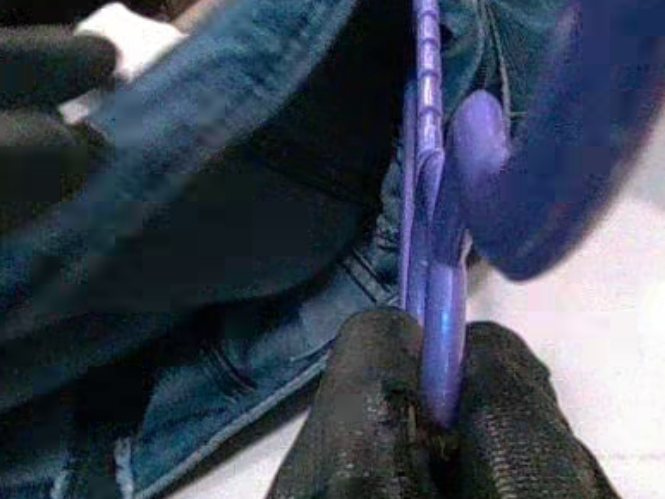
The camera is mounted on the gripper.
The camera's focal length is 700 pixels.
What's the z-distance of the surface at (93, 35) from the camera? Roughly is fine. Use a full sentence.
From the look of it, the surface at (93, 35) is 21cm from the camera.
Camera-to-surface at (36, 427) range? Roughly is fine. Use a full sentence.
The surface at (36, 427) appears at a camera distance of 27cm.
Find the difference in distance from the camera, the surface at (375, 198) versus the surface at (292, 24). Roughly is fine. Use a full sentence.
The difference in camera distance, the surface at (375, 198) minus the surface at (292, 24), is 6cm.
How far is the surface at (473, 470) from where the picture was taken? Roughly is fine. Use a full sentence.
Relative to the camera, the surface at (473, 470) sits at a depth of 6cm.
Which object, the surface at (91, 267) or the surface at (481, 480), has more distance to the camera? Use a full sentence.
Between the surface at (481, 480) and the surface at (91, 267), the one that lies farther from the camera is the surface at (91, 267).
